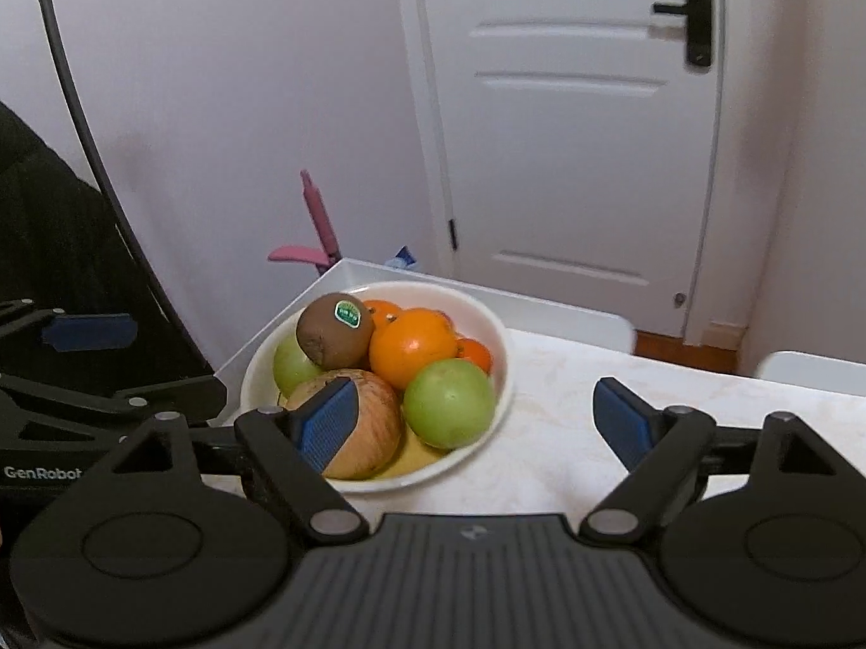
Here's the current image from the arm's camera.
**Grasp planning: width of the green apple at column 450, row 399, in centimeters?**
around 5.5 cm

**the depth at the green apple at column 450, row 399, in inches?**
around 10.2 in

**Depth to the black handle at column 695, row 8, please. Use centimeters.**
around 84.2 cm

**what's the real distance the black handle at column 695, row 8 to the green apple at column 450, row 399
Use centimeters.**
around 101.8 cm

